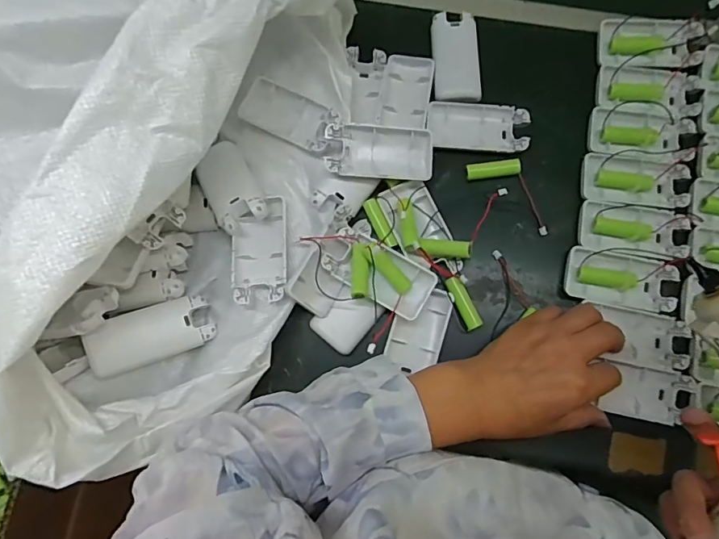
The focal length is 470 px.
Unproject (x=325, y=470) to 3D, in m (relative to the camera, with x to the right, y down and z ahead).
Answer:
(-0.022, 0.134, 0.314)

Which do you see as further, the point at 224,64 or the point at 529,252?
the point at 529,252

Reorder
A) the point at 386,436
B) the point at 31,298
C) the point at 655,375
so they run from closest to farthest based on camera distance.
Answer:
the point at 31,298 < the point at 386,436 < the point at 655,375

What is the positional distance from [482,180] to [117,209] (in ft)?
0.977

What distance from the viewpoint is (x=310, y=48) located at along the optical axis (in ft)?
1.448

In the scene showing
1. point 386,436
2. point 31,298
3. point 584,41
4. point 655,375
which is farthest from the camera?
point 584,41

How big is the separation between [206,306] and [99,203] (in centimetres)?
13.8

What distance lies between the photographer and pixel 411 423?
1.090ft

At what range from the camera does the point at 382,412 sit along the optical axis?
0.329 m

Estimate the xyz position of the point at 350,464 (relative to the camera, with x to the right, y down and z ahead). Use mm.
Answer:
(-5, 134, 323)

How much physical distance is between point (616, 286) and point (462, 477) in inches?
9.08

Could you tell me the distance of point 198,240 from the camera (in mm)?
442

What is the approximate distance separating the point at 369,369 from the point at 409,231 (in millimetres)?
123

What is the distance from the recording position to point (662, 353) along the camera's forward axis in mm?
385

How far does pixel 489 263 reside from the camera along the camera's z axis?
0.414 m

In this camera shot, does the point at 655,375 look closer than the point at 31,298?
No

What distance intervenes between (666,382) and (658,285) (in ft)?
0.276

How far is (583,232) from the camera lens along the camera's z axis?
1.307 ft

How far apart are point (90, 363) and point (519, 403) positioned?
1.073 feet

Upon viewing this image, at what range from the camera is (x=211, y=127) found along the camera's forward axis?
0.345 metres

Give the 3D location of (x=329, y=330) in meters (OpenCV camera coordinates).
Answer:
(-0.025, 0.053, 0.408)

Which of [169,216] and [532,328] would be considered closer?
[532,328]

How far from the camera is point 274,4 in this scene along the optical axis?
350 mm
